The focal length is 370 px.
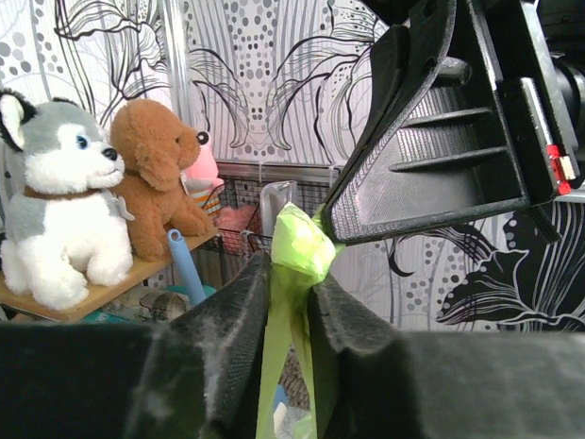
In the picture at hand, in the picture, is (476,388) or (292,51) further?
(292,51)

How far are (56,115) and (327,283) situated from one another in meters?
0.421

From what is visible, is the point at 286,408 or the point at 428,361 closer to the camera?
the point at 428,361

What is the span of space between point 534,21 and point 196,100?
0.763 meters

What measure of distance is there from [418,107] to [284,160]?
2.115 ft

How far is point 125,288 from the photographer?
1.551ft

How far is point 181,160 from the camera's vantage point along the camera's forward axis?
548 mm

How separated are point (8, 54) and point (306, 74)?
46.4 centimetres

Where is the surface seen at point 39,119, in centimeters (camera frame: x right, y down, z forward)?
(-27.2, -10.8, 39.0)

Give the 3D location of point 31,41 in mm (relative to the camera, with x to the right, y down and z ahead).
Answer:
(-390, -267, 543)

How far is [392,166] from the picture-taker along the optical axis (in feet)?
0.412

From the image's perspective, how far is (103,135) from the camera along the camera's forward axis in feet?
1.478

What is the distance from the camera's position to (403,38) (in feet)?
0.512

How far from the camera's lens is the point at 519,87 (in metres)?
0.136

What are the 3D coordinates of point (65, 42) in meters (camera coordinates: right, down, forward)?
(-0.367, -0.286, 0.588)

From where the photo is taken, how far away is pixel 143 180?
52.2 cm

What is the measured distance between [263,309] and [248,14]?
0.733m

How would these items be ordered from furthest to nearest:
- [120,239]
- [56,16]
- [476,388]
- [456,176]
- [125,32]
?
[125,32]
[56,16]
[120,239]
[456,176]
[476,388]

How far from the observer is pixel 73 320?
15.99 inches

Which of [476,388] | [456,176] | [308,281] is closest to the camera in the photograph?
[476,388]

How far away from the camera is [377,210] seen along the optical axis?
12.1 centimetres

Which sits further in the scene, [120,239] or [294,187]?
[294,187]
